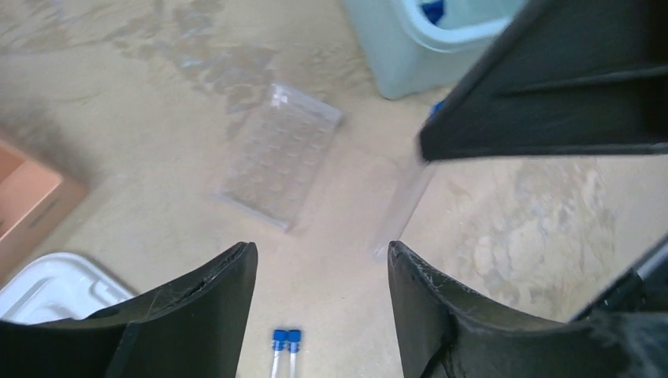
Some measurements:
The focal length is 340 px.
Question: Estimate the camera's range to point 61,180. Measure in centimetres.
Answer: 27.5cm

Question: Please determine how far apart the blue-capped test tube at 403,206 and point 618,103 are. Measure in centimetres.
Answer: 28.5cm

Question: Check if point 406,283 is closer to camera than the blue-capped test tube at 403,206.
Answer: yes

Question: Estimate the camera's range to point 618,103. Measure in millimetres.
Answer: 90mm

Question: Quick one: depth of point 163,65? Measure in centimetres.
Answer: 35.4cm

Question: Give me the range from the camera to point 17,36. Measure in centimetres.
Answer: 33.3cm

